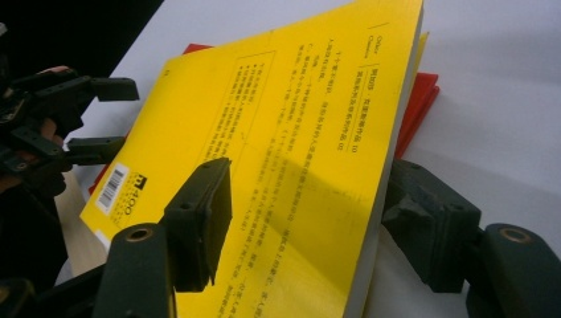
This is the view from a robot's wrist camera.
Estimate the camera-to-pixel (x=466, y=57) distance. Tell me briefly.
Around 135 millimetres.
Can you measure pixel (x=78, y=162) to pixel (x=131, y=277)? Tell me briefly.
My estimate is 222 millimetres.
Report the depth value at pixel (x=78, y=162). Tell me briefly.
230 millimetres.
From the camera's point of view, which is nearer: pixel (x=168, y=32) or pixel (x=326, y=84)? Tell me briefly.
Looks like pixel (x=326, y=84).
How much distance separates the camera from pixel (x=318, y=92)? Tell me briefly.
Roughly 134 millimetres from the viewpoint.
